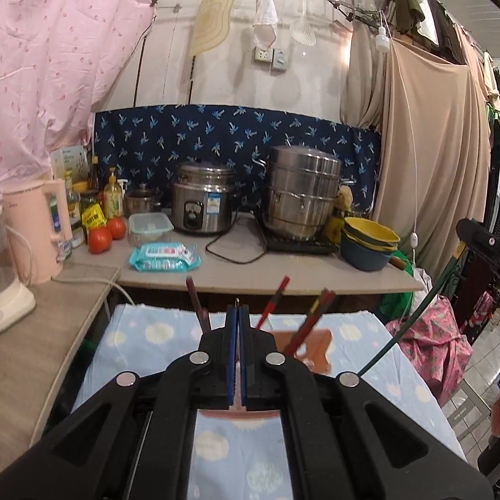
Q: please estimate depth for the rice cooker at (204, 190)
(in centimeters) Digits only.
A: 80.1
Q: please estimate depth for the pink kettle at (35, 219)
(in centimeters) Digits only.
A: 39.7
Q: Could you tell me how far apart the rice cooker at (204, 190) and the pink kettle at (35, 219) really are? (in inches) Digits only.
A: 21.8
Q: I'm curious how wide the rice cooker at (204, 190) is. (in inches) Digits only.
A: 8.8
